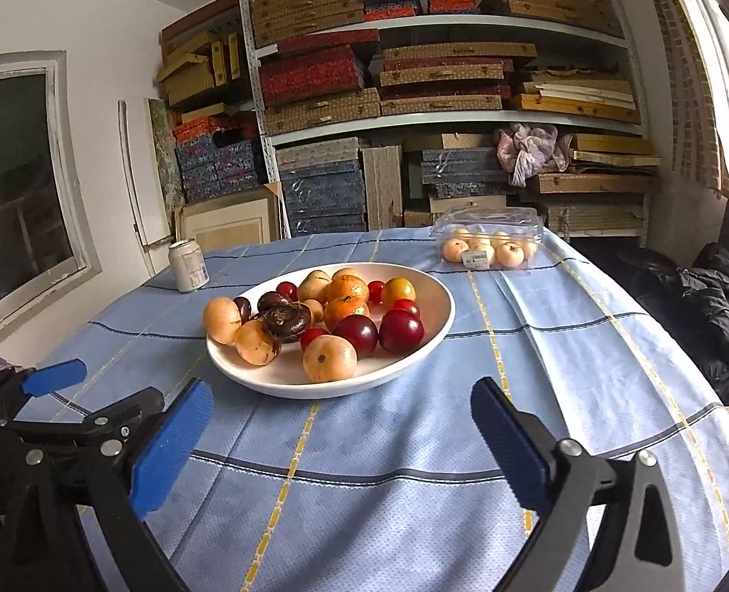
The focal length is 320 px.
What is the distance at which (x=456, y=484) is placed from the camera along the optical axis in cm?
16.8

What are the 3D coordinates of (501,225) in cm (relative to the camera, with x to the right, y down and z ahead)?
(21.0, -10.5, 44.3)

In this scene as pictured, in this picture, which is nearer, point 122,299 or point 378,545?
point 378,545

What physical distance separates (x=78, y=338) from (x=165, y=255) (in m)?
1.309

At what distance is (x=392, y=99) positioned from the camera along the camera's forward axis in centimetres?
116.8

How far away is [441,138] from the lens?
48.51 inches

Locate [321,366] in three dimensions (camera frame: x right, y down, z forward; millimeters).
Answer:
(-33, 55, 241)

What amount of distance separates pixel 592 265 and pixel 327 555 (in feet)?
1.679

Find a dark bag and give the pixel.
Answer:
[707, 294]

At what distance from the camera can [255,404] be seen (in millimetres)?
255

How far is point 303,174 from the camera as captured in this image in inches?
54.82

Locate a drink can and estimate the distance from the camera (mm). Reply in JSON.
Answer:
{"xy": [188, 266], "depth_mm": 504}

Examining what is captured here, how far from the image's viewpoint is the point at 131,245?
1265mm

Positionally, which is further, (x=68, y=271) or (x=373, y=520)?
(x=68, y=271)

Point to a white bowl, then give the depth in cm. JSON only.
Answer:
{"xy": [441, 325], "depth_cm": 28.4}

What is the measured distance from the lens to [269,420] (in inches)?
9.37

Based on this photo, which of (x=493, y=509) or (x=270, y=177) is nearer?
(x=493, y=509)

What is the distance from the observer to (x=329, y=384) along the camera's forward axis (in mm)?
216

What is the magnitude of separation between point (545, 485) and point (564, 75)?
5.599 ft

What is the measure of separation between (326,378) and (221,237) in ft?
4.685
